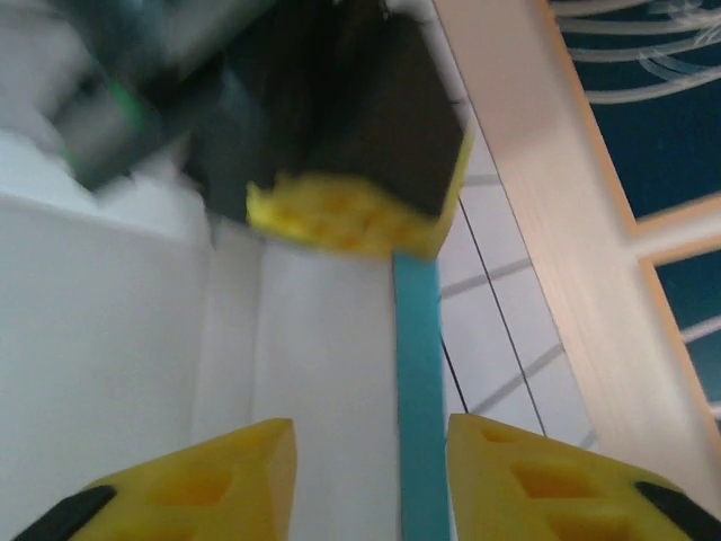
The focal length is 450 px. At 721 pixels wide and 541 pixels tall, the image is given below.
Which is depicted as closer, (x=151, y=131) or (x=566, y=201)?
(x=151, y=131)

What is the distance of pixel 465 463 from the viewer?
78 millimetres

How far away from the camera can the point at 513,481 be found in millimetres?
63

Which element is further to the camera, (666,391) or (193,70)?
(666,391)

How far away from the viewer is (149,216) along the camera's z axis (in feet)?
0.763

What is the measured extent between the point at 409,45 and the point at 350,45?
1.6 cm

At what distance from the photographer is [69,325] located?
0.195 m

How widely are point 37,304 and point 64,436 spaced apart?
0.057 metres

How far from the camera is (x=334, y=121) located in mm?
90

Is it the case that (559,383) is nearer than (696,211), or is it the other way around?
(696,211)

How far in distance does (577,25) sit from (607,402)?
384 millimetres

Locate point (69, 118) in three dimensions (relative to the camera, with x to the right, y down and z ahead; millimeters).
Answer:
(-66, -35, 100)

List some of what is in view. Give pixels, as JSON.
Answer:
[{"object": "box", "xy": [417, 372]}]

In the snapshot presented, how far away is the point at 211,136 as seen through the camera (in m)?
0.088

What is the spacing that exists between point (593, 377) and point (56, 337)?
48.2 cm

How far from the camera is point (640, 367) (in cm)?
44.1

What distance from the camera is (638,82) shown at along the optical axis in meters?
0.403

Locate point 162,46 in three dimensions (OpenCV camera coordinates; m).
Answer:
(-0.035, -0.041, 0.078)
